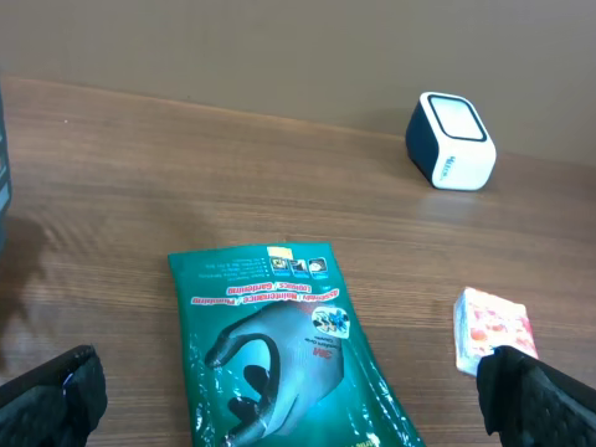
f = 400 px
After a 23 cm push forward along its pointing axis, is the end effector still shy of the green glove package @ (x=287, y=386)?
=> no
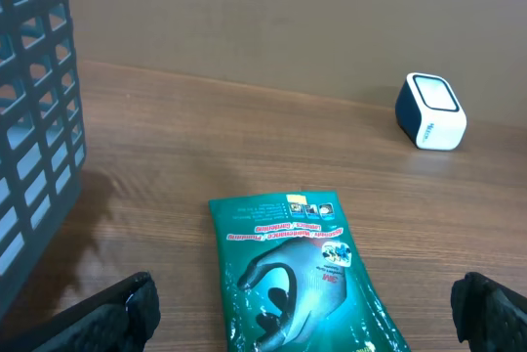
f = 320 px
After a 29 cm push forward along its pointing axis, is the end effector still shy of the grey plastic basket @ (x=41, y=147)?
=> no
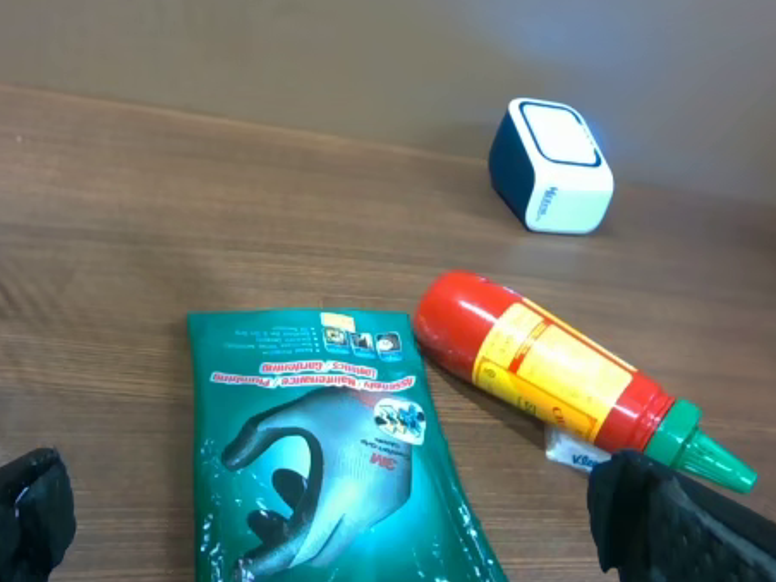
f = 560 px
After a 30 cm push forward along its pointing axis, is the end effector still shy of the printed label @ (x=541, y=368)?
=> no
